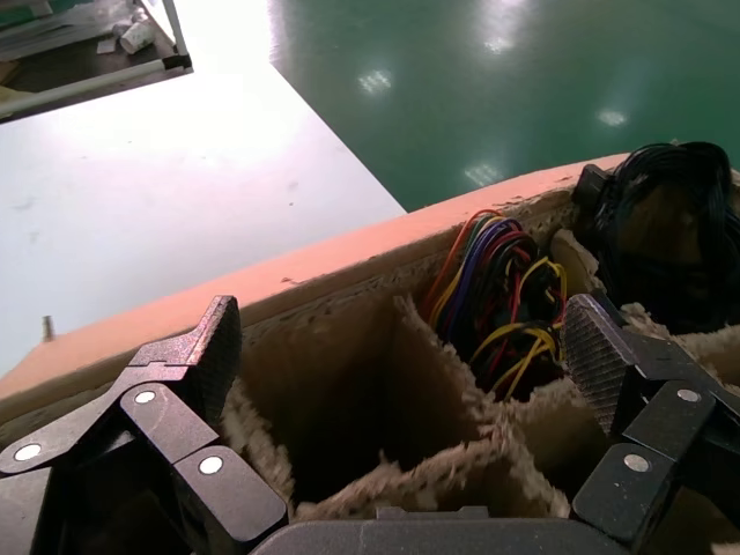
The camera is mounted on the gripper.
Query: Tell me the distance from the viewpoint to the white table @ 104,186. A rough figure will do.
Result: About 0.69 m from the camera.
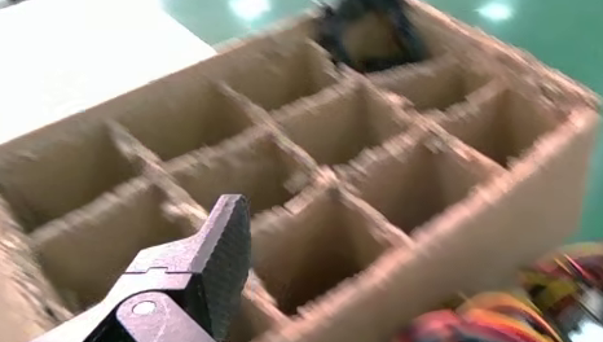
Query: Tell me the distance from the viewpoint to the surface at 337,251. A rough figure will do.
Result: About 0.43 m from the camera.
